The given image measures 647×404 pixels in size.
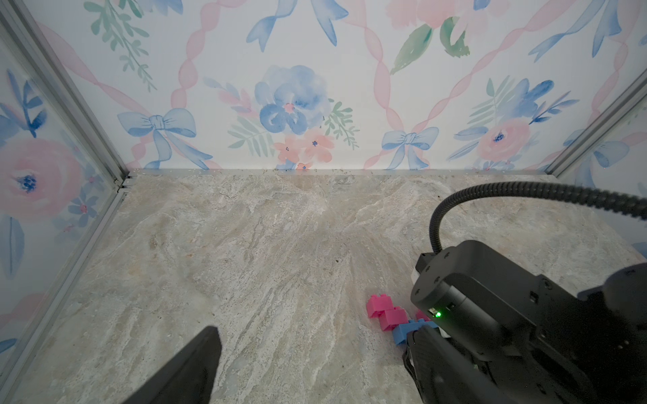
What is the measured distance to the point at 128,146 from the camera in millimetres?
495

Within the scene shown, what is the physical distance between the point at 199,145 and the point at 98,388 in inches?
16.21

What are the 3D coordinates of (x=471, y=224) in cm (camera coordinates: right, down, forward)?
(34.1, 4.0, 50.6)

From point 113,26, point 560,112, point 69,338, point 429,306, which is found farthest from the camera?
point 560,112

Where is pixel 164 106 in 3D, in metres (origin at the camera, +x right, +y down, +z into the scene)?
(-0.305, -0.184, 0.447)

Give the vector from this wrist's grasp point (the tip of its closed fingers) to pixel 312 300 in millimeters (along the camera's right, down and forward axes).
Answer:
(-10, 94, 272)

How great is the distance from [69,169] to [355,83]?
56.0 centimetres

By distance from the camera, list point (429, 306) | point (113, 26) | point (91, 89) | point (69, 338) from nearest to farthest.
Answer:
point (429, 306) → point (69, 338) → point (113, 26) → point (91, 89)

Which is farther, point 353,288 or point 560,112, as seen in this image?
point 560,112

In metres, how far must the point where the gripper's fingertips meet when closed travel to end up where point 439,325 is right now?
0.120

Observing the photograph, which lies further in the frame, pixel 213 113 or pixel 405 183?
pixel 405 183

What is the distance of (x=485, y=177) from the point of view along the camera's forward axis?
623 millimetres

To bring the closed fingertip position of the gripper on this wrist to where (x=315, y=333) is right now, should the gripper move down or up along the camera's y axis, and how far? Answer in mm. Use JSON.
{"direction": "down", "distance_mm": 128}

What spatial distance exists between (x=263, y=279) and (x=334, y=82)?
37.9 cm

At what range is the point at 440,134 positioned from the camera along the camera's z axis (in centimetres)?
56.7

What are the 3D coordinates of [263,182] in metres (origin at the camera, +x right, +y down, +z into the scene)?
(-0.130, -0.049, 0.525)

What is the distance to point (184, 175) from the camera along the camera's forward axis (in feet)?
1.690

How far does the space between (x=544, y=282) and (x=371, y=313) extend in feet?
0.770

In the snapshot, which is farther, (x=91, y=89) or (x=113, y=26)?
(x=91, y=89)

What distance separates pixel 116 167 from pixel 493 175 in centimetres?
94.8

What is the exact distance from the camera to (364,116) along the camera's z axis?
51.1 cm

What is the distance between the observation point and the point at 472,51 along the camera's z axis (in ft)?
1.473

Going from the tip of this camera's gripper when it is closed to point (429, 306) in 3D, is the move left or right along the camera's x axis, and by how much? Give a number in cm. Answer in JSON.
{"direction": "right", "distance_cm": 8.1}

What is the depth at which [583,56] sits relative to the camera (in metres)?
0.479

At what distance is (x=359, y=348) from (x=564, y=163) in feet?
2.662

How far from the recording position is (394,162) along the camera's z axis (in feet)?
1.985

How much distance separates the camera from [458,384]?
0.222ft
